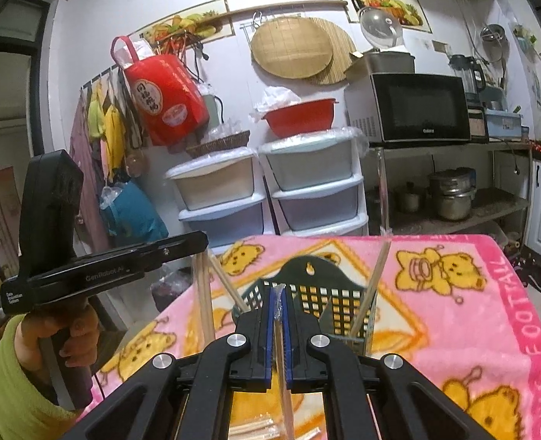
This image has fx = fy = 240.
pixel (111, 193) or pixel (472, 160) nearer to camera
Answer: pixel (111, 193)
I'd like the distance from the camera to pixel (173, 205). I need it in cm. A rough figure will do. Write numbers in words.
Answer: one hundred seventeen centimetres
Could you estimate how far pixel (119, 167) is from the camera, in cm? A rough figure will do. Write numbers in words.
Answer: ninety-eight centimetres
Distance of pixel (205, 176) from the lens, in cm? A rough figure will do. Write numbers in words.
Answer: eighty-one centimetres
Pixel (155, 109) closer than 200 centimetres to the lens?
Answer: yes
